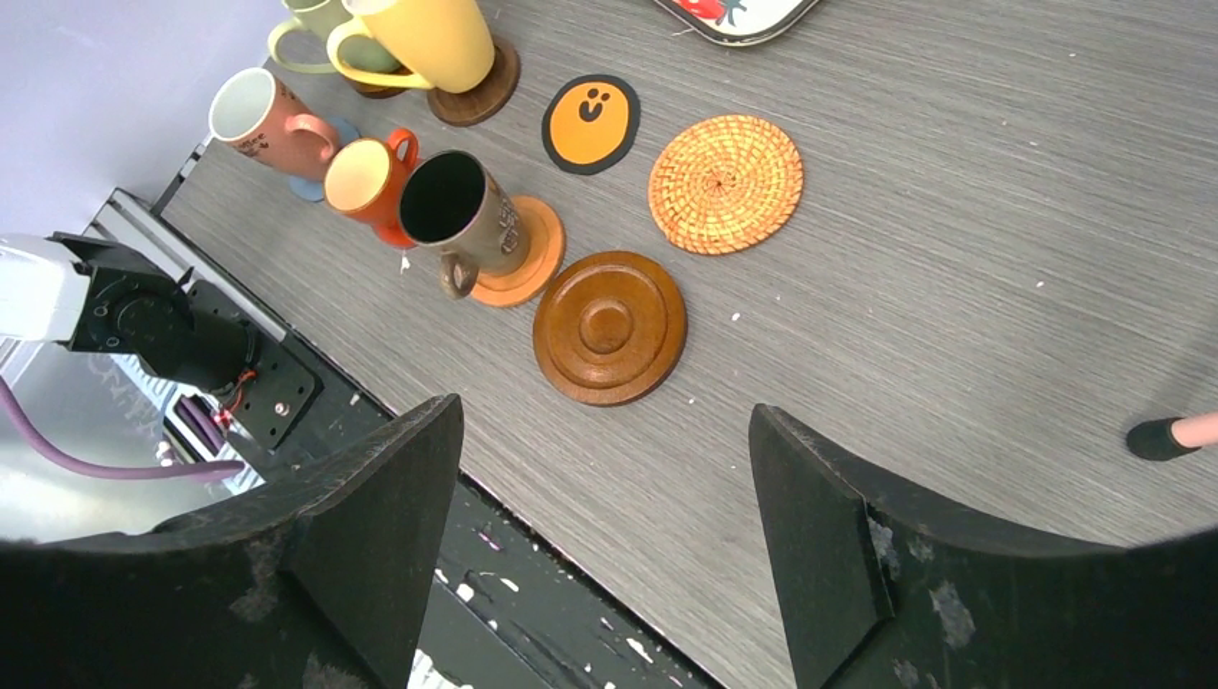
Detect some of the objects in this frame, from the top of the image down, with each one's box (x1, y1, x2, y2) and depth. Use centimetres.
- brown wooden coaster: [428, 36, 521, 126]; 52.3 cm
- pink mug: [208, 67, 340, 181]; 50.2 cm
- black and orange coaster: [541, 75, 642, 175]; 48.4 cm
- woven orange coaster: [648, 115, 803, 254]; 42.9 cm
- blue coaster: [289, 118, 359, 202]; 57.0 cm
- orange mug: [325, 128, 418, 248]; 47.2 cm
- dark metallic mug: [398, 151, 529, 299]; 43.1 cm
- round orange coaster: [470, 195, 566, 307]; 46.7 cm
- brown wooden coaster: [533, 251, 687, 406]; 42.6 cm

